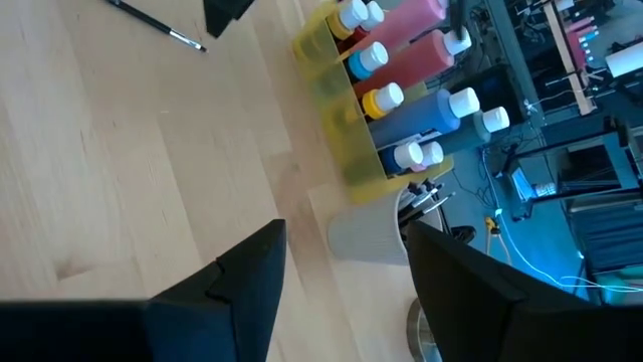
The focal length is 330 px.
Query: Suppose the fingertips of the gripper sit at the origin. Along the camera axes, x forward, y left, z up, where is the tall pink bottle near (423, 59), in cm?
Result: (29.7, -11.8, 16.7)
